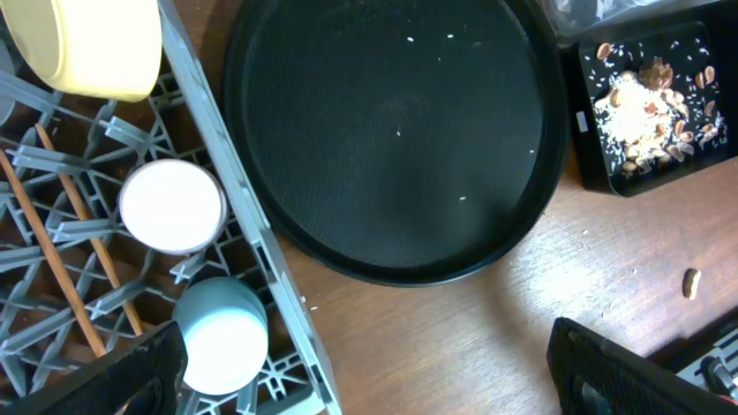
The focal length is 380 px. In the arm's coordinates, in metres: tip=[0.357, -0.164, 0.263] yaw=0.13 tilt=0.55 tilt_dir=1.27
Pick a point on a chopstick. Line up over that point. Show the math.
Chopstick: at (81, 209)
Going straight down, the gripper lands at: (297, 252)
Error right in the image ≈ -0.173 m
Error up in the image ≈ 0.038 m
Image right, in the arm's axes = (cos(yaw), sin(yaw)) = (cos(0.13), sin(0.13)) = (0.992, 0.130)
Image up, in the arm's axes = (-sin(yaw), cos(yaw)) = (-0.130, 0.992)
Move = error right × image right + error up × image up = -0.173 × (0.992, 0.130) + 0.038 × (-0.130, 0.992) = (-0.177, 0.015) m
Goal = tip + move = (0.357, -0.164) + (-0.177, 0.015) = (0.180, -0.149) m
Distance to move = √((-0.177)² + 0.015²) = 0.178 m
Lined up before the move (within 0.02 m)? 0.178 ≥ 0.02, so no
